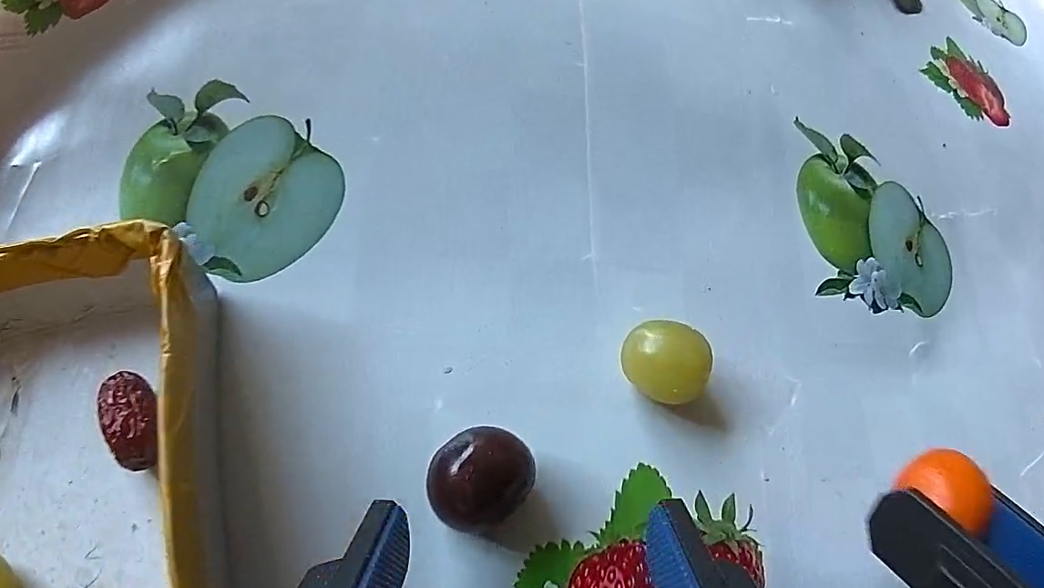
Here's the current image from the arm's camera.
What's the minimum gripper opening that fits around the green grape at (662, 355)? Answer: Around 0.026m
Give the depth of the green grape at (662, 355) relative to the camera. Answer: Around 0.152m
